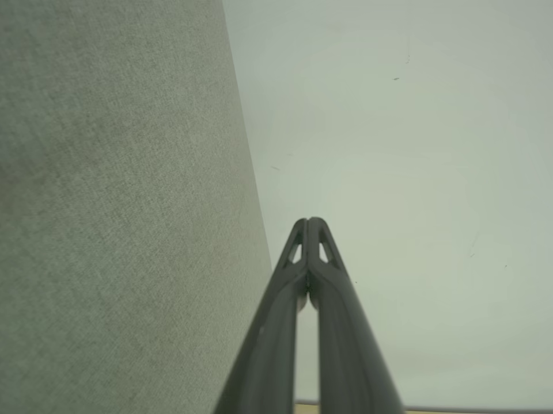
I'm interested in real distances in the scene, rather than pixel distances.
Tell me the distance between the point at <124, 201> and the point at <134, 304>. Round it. I'd say 7 cm.
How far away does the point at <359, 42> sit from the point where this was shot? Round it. Looks like 44 cm.
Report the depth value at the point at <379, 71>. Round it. That's 45 cm.
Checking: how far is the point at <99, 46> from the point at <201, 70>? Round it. I'd say 15 cm.
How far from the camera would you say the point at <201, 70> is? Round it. Somewhere near 30 cm.
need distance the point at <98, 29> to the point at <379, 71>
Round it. roughly 41 cm
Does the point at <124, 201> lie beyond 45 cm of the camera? no
